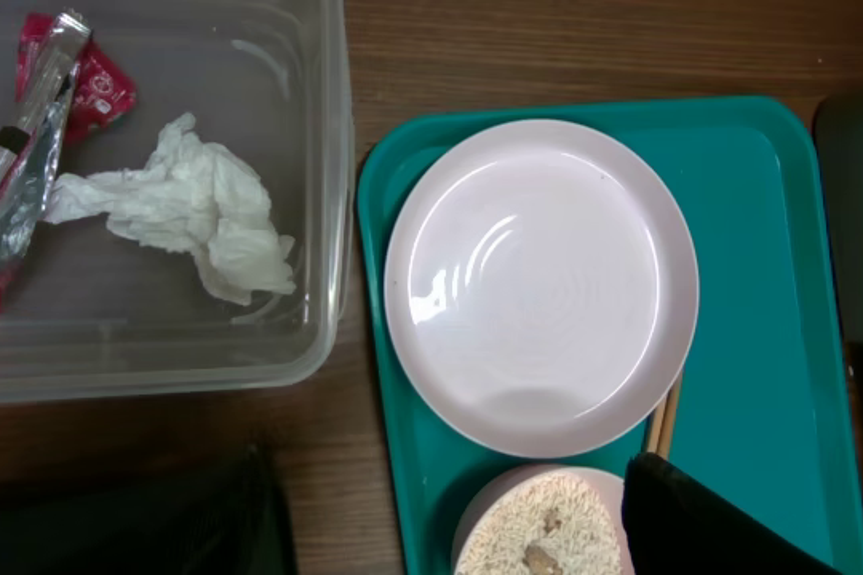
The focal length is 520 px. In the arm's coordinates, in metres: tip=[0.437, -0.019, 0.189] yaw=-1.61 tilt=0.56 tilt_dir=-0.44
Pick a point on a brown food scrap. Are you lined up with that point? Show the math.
Brown food scrap: at (532, 551)
Going straight down, the gripper lands at: (360, 366)
Error right in the image ≈ 0.094 m
Error up in the image ≈ -0.100 m
Image right, in the arm's axes = (cos(yaw), sin(yaw)) = (cos(-1.61), sin(-1.61)) = (-0.039, -0.999)
Image up, in the arm's axes = (-sin(yaw), cos(yaw)) = (0.999, -0.039)
Move = error right × image right + error up × image up = 0.094 × (-0.039, -0.999) + (-0.100) × (0.999, -0.039) = (-0.104, -0.090) m
Goal = tip + move = (0.437, -0.019) + (-0.104, -0.090) = (0.333, -0.109) m
Distance to move = √((-0.104)² + (-0.090)²) = 0.138 m
Lined up (within 0.02 m)? 0.138 ≥ 0.02, so no
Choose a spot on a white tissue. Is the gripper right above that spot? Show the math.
White tissue: at (187, 205)
Going straight down, the gripper lands at: (360, 366)
Error right in the image ≈ -0.080 m
Error up in the image ≈ 0.076 m
Image right, in the arm's axes = (cos(yaw), sin(yaw)) = (cos(-1.61), sin(-1.61)) = (-0.039, -0.999)
Image up, in the arm's axes = (-sin(yaw), cos(yaw)) = (0.999, -0.039)
Move = error right × image right + error up × image up = -0.080 × (-0.039, -0.999) + 0.076 × (0.999, -0.039) = (0.079, 0.077) m
Goal = tip + move = (0.437, -0.019) + (0.079, 0.077) = (0.516, 0.058) m
Distance to move = √(0.079² + 0.077²) = 0.110 m
Lined up (within 0.02 m)? 0.110 ≥ 0.02, so no
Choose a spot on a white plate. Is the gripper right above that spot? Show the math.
White plate: at (544, 269)
Going straight down, the gripper lands at: (360, 366)
Error right in the image ≈ 0.104 m
Error up in the image ≈ 0.057 m
Image right, in the arm's axes = (cos(yaw), sin(yaw)) = (cos(-1.61), sin(-1.61)) = (-0.039, -0.999)
Image up, in the arm's axes = (-sin(yaw), cos(yaw)) = (0.999, -0.039)
Move = error right × image right + error up × image up = 0.104 × (-0.039, -0.999) + 0.057 × (0.999, -0.039) = (0.053, -0.106) m
Goal = tip + move = (0.437, -0.019) + (0.053, -0.106) = (0.490, -0.125) m
Distance to move = √(0.053² + (-0.106)²) = 0.119 m
Lined up (within 0.02 m)? 0.119 ≥ 0.02, so no
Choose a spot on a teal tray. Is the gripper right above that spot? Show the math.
Teal tray: at (763, 444)
Going straight down, the gripper lands at: (360, 366)
Error right in the image ≈ 0.264 m
Error up in the image ≈ -0.055 m
Image right, in the arm's axes = (cos(yaw), sin(yaw)) = (cos(-1.61), sin(-1.61)) = (-0.039, -0.999)
Image up, in the arm's axes = (-sin(yaw), cos(yaw)) = (0.999, -0.039)
Move = error right × image right + error up × image up = 0.264 × (-0.039, -0.999) + (-0.055) × (0.999, -0.039) = (-0.065, -0.262) m
Goal = tip + move = (0.437, -0.019) + (-0.065, -0.262) = (0.372, -0.281) m
Distance to move = √((-0.065)² + (-0.262)²) = 0.270 m
Lined up (within 0.02 m)? 0.270 ≥ 0.02, so no
